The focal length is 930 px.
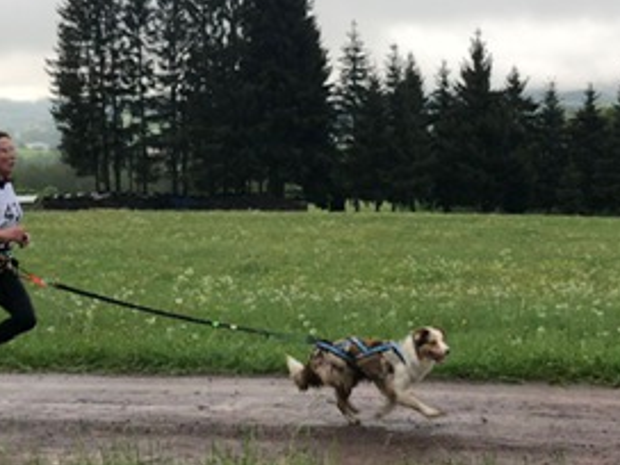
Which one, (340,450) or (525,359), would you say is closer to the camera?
(340,450)

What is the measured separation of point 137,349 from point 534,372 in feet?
15.6

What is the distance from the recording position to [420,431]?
820 cm

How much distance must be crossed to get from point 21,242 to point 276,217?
3853 centimetres

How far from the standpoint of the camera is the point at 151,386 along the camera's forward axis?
10124 millimetres

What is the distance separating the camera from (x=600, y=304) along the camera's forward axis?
16085 mm

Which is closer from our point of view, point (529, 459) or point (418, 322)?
point (529, 459)

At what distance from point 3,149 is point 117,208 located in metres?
53.0

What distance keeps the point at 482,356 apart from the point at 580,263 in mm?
15902

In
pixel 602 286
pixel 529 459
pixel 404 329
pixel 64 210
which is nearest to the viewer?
pixel 529 459

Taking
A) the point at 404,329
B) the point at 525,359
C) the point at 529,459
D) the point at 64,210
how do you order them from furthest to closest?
the point at 64,210 → the point at 404,329 → the point at 525,359 → the point at 529,459

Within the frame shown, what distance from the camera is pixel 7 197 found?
9087 millimetres

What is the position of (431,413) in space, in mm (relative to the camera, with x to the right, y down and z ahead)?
(1102, 1639, 8378)

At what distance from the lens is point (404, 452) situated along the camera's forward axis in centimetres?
748

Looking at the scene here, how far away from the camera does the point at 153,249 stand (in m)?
28.3

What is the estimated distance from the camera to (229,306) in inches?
606

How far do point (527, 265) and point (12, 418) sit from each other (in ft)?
62.0

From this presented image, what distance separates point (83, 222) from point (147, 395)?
115 ft

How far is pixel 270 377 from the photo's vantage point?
34.8 feet

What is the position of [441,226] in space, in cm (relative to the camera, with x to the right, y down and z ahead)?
(559, -22, 3976)

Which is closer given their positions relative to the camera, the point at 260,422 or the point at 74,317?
the point at 260,422

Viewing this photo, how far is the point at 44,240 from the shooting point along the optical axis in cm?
3199

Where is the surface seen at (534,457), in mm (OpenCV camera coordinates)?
(1789, 1792, 7377)
